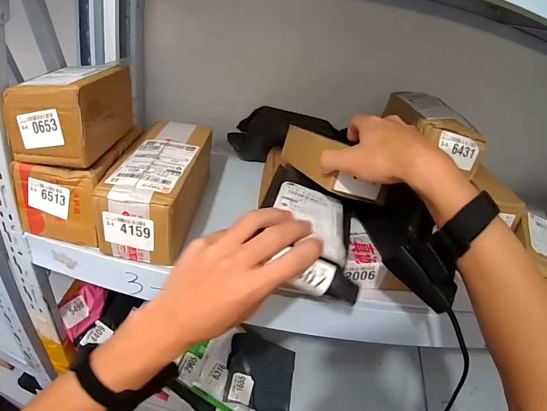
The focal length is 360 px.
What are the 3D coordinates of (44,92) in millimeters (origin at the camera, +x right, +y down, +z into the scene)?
(-225, -112, 288)

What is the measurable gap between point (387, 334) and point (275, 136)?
367 mm

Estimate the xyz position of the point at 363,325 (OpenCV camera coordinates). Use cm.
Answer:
(10.1, 12.9, 36.4)

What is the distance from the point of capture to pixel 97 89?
327mm

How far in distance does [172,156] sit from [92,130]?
4.22 inches

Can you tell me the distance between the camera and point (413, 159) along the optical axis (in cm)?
26.7

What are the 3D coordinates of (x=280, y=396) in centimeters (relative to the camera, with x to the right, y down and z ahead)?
(2.6, 35.2, 59.5)

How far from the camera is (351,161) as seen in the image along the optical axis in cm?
31.9

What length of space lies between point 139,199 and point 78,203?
8.5cm

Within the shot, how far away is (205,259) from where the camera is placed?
0.264 meters

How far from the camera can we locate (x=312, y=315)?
366 millimetres

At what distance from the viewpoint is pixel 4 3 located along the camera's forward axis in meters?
0.251

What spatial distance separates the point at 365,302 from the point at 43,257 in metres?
0.395

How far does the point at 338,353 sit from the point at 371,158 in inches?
21.80

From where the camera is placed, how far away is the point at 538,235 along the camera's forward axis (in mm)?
361

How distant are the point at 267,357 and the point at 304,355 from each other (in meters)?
0.104

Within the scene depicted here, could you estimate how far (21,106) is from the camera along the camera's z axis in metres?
0.294

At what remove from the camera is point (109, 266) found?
0.375 metres
